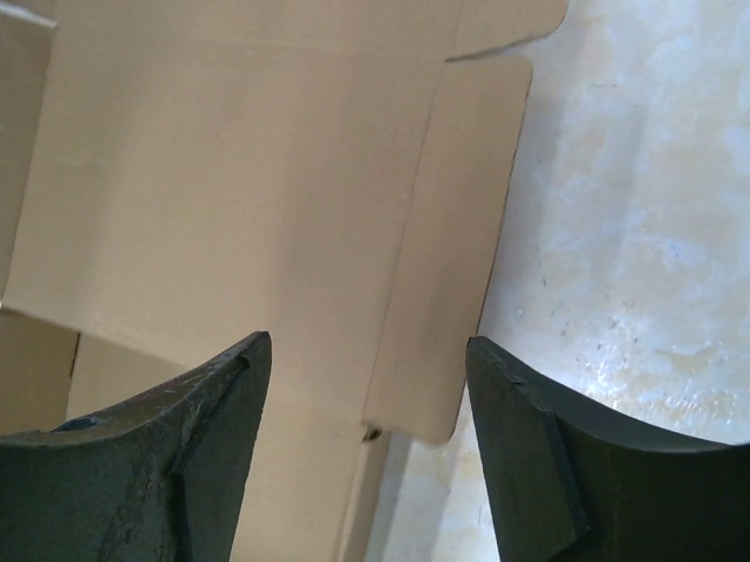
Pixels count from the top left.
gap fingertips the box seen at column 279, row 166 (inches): 5.1
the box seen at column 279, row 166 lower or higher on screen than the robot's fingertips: higher
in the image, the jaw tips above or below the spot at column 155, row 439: above
